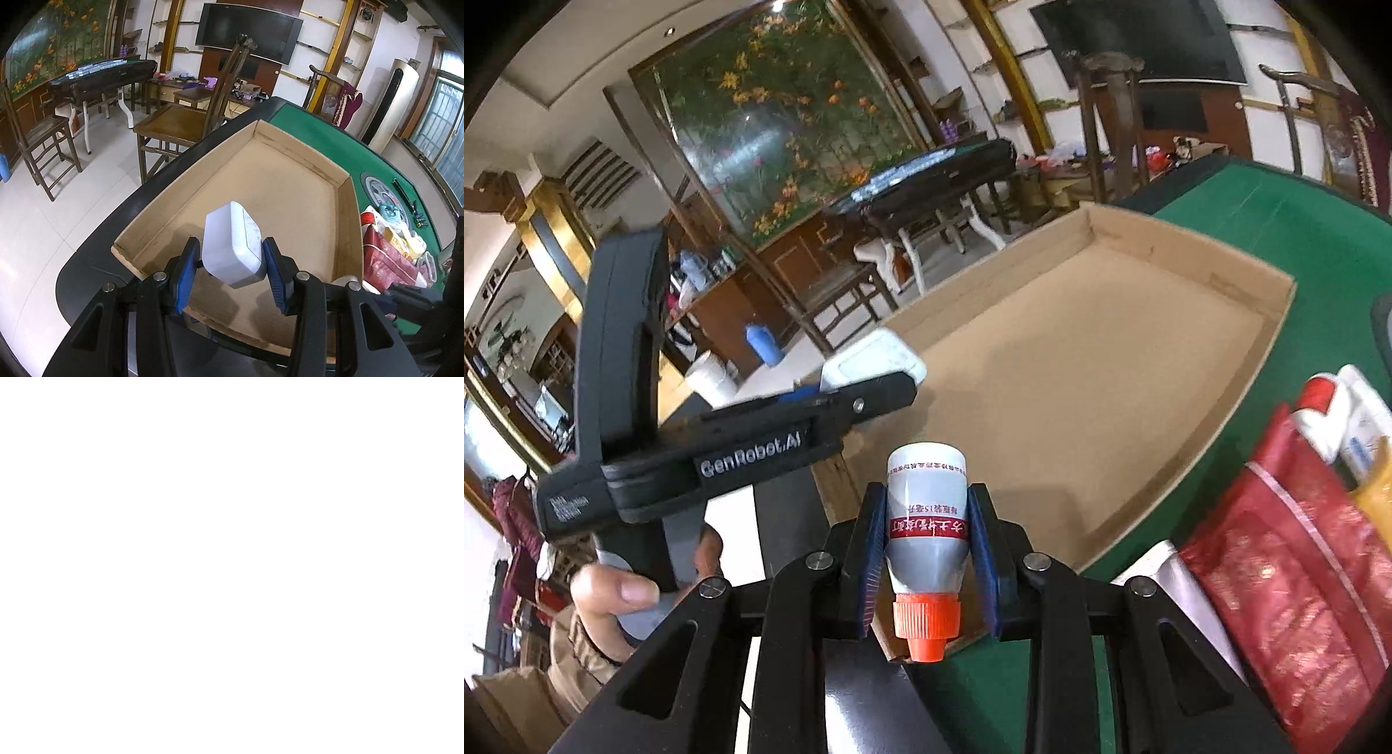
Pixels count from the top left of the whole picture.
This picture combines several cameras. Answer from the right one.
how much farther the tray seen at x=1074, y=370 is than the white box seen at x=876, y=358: 3 centimeters
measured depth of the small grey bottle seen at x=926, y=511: 10 centimeters
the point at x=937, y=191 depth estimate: 138 centimeters
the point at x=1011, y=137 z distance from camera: 230 centimeters
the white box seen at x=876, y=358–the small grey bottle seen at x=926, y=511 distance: 9 centimeters
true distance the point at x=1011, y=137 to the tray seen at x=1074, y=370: 309 centimeters
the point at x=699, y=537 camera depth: 12 centimeters
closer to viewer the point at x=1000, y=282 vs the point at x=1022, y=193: The point at x=1000, y=282
